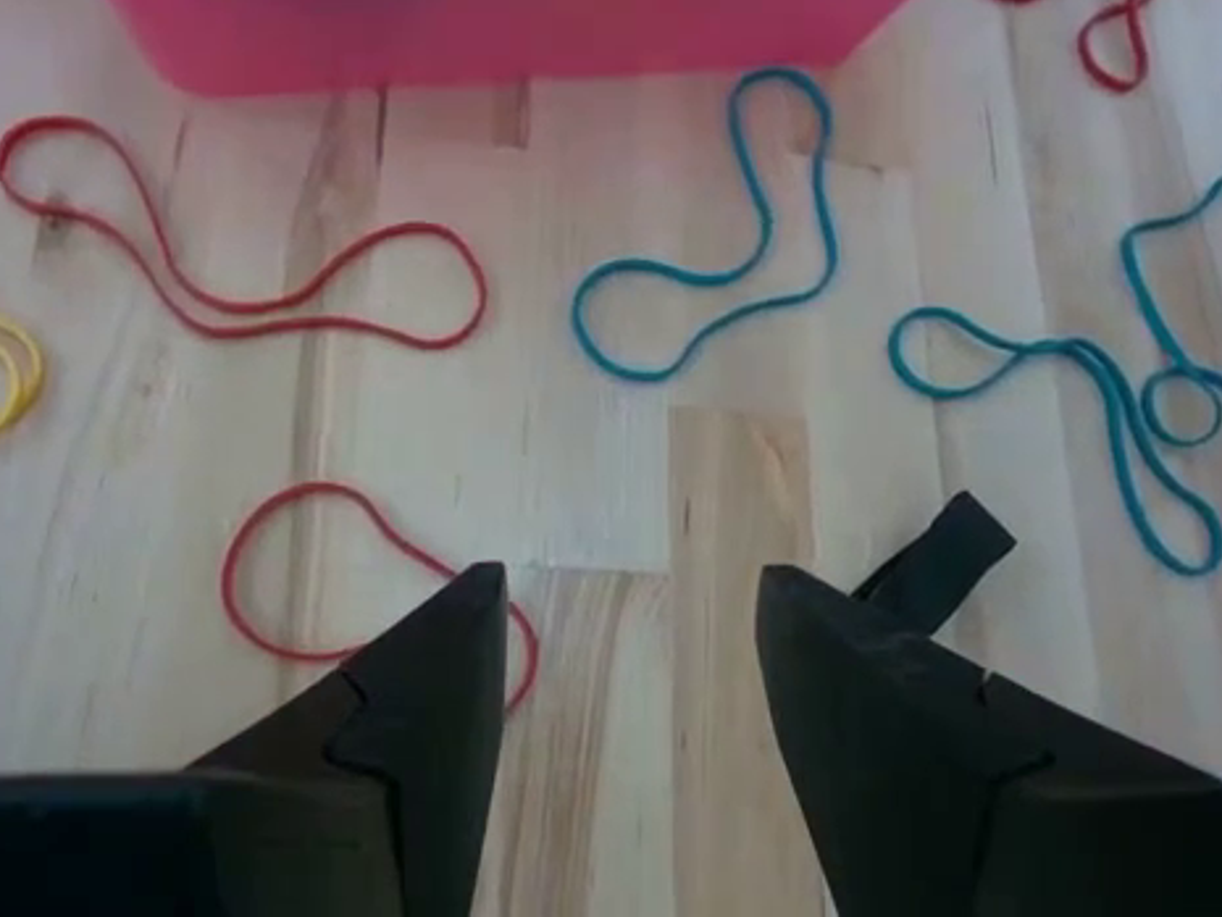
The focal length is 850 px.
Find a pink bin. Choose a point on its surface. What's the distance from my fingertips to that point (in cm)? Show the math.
Where the fingertips would meet: at (638, 601), depth: about 11.0 cm
Pink bin: at (245, 32), depth: about 22.2 cm
Forward = object depth - fingertip depth = 22.2 - 11.0 = 11.2 cm
Right of the fingertips: about -9.2 cm
Down from the fingertips: about -12.9 cm
Total distance = sqrt(forward^2 + right^2 + down^2) = sqrt(11.2^2 + (-9.2)^2 + (-12.9)^2) = 19.4 cm
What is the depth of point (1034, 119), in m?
0.30
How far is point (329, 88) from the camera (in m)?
0.25
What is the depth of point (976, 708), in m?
0.07
